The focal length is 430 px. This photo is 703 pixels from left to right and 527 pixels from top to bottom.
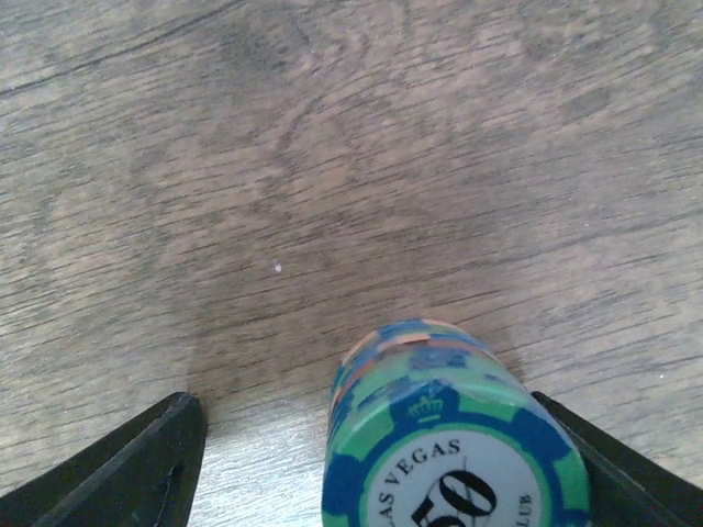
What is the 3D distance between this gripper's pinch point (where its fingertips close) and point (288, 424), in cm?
1.6

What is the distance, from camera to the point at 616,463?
58 mm

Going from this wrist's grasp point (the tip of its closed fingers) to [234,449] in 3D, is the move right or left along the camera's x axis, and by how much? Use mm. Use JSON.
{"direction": "left", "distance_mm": 28}

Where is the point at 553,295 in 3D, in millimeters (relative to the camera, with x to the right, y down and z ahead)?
(45, 7, 95)

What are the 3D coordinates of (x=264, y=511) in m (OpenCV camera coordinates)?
(-0.020, 0.059, 0.101)

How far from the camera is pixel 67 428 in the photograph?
9.8 centimetres

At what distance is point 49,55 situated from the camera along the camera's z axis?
0.09 m

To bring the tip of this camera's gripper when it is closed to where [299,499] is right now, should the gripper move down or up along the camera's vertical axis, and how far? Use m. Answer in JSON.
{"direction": "down", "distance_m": 0.021}

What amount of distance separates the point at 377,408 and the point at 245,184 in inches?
2.14

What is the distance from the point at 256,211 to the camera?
0.303 feet

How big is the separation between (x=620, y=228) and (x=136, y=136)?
10.6cm

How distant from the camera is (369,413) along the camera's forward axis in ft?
0.21

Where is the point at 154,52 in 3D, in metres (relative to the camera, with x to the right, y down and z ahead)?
(-0.040, -0.044, 0.088)

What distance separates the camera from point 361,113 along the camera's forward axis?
0.295 ft

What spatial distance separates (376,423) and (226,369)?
1.81 inches

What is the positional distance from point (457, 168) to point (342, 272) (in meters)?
0.03

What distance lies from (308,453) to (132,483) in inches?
1.57

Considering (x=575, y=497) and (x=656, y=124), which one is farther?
(x=656, y=124)

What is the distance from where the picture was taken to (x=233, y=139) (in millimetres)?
90

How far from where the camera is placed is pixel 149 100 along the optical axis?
0.293 feet

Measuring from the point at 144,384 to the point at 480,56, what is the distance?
0.337 ft

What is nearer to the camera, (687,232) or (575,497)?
(575,497)

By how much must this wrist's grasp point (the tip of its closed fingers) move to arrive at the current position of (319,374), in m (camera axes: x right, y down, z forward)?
(-0.008, -0.009, 0.002)

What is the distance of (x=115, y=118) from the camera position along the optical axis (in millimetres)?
90
